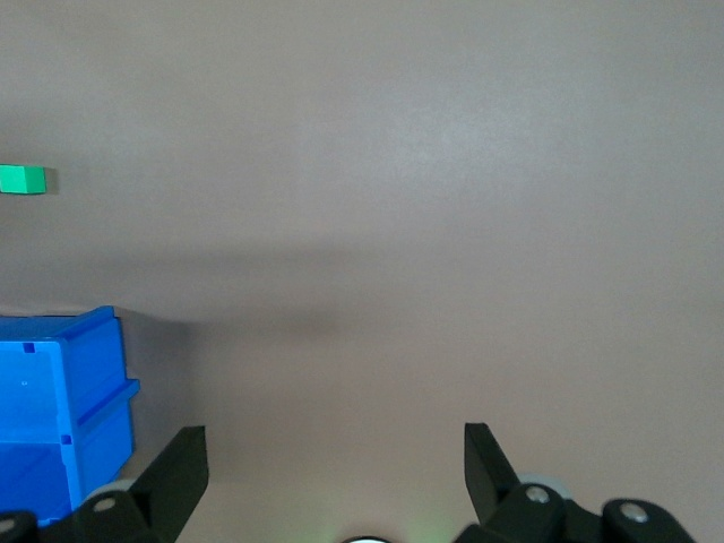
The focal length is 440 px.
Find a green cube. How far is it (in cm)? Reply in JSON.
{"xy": [23, 179], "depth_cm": 56.7}
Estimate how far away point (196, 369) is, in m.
0.656
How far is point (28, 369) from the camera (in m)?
0.639
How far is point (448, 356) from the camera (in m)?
0.634
